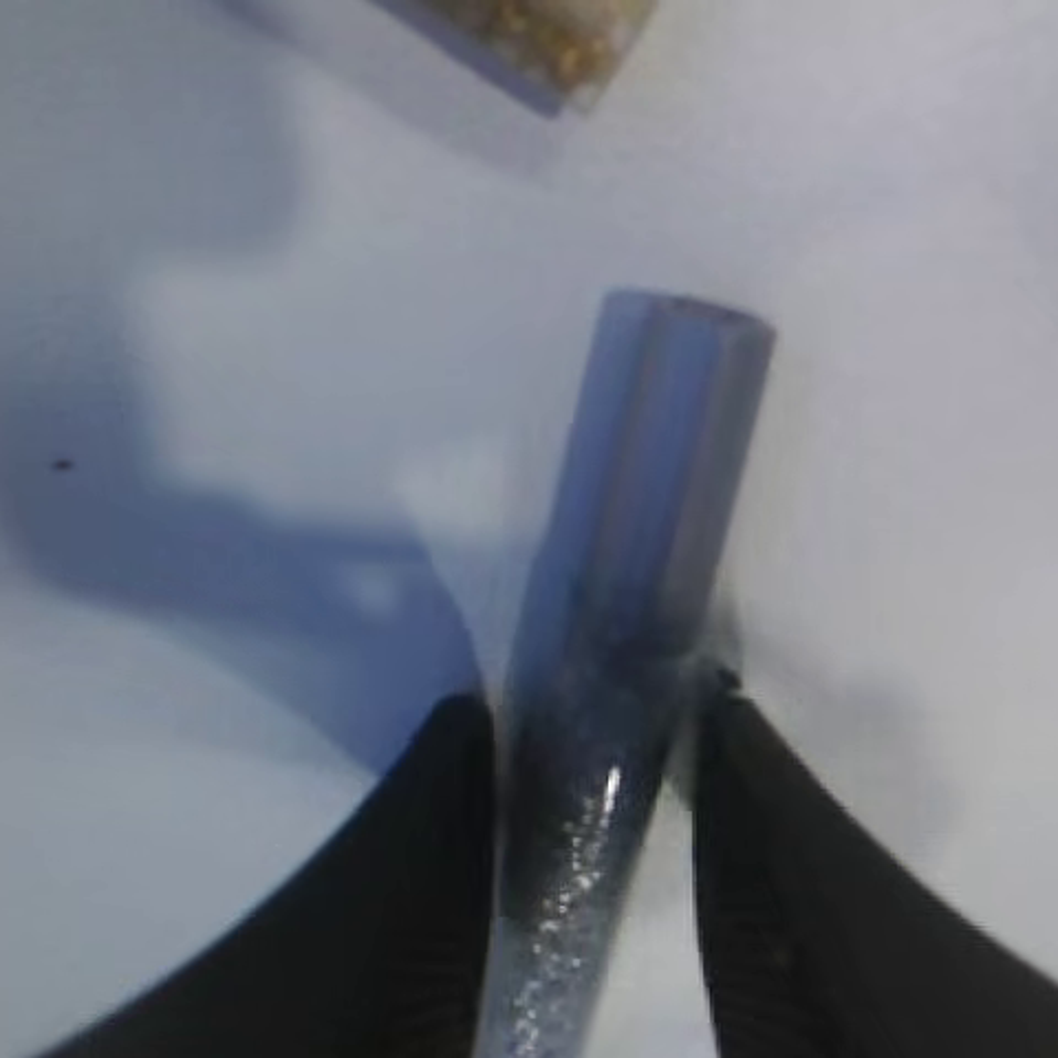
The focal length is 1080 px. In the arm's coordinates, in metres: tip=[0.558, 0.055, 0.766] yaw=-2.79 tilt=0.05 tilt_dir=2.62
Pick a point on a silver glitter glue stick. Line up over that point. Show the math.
Silver glitter glue stick: at (629, 640)
Spot straight below the gripper: (594, 776)
Error right in the image: about 0.002 m
Error up in the image: about 0.024 m
Image right, in the arm's axes = (cos(yaw), sin(yaw)) = (cos(-2.79), sin(-2.79)) = (-0.939, -0.344)
Image up, in the arm's axes = (-sin(yaw), cos(yaw)) = (0.344, -0.939)
Move = error right * image right + error up * image up = 0.002 * (-0.939, -0.344) + 0.024 * (0.344, -0.939) = (0.006, -0.023) m
Target = tip + move = (0.558, 0.055) + (0.006, -0.023) = (0.564, 0.032) m
Distance to move = sqrt(0.006^2 + (-0.023)^2) = 0.024 m
Lined up before moving (within 0.02 m)? 0.024 >= 0.02, so no
